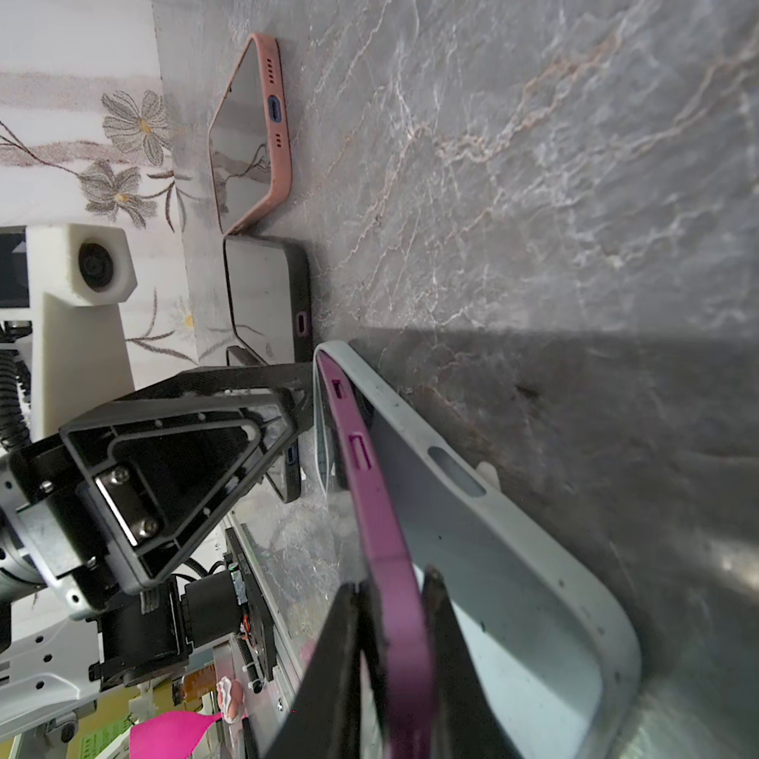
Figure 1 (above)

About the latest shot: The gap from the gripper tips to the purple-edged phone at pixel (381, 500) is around 25 mm.
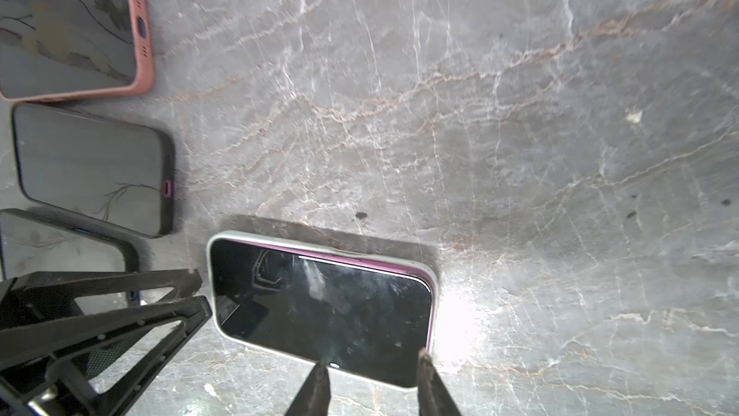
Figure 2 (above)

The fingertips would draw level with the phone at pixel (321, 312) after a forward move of 67 mm.
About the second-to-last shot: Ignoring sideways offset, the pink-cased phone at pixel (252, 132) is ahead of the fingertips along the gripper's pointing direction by 197 mm.
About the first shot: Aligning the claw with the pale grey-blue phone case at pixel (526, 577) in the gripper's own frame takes 30 mm to the right and 7 mm up.
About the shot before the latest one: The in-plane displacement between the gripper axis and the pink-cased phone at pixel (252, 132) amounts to 72 mm to the left and 88 mm up.
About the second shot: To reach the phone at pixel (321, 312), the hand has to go left.
